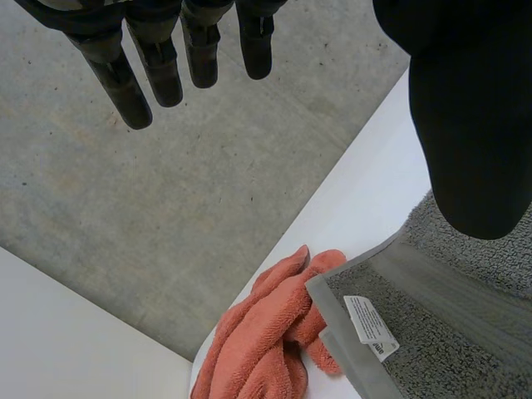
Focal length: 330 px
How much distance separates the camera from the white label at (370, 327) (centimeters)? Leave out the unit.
24.3
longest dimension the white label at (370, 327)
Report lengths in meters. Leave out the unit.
0.055
